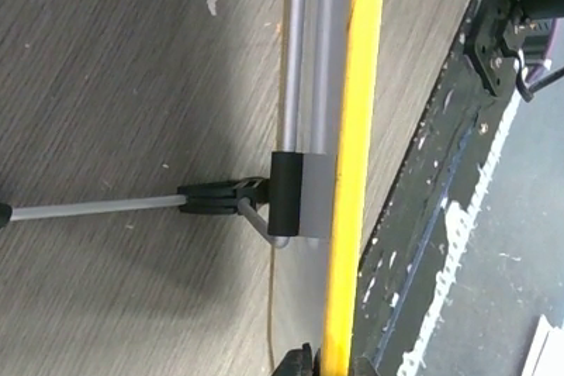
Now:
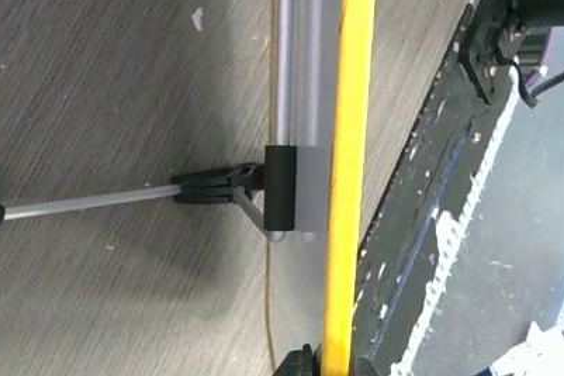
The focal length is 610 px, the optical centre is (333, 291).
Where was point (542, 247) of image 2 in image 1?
[549, 240]
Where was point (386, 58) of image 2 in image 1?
[394, 47]
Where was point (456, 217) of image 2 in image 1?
[465, 208]
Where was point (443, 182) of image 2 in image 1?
[452, 172]
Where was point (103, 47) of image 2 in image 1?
[122, 29]
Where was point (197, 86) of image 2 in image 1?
[212, 70]
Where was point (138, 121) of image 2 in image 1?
[156, 103]
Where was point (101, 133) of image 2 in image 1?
[121, 113]
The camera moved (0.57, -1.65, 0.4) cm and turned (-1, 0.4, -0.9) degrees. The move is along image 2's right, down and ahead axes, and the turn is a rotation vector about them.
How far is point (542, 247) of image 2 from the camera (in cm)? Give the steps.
Match in image 1: (549, 240)
Lens distortion: small
With the camera's turn undone = (549, 240) rotated by (1, -0.4, 0.9) degrees = (545, 233)
Parallax in y = 233 - 247 = -14 px
Pixels from centre = 233 - 291 = -58 px
Depth = (focal length · move down - pixels from centre · move ahead) / parallax = (610 · (-1.65) - (-58) · 0.4) / (-14) = (-1006.5 - (-23.2)) / (-14) = -983.3 / (-14) = 70.2 cm
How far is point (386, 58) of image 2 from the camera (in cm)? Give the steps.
Match in image 1: (394, 47)
Lens distortion: small
With the camera's turn undone = (394, 47) rotated by (1, -0.4, 0.9) degrees = (394, 36)
Parallax in y = 36 - 58 = -22 px
Pixels from centre = 36 - 291 = -255 px
Depth = (focal length · move down - pixels from centre · move ahead) / parallax = (610 · (-1.65) - (-255) · 0.4) / (-22) = (-1006.5 - (-102)) / (-22) = -904.5 / (-22) = 41.1 cm
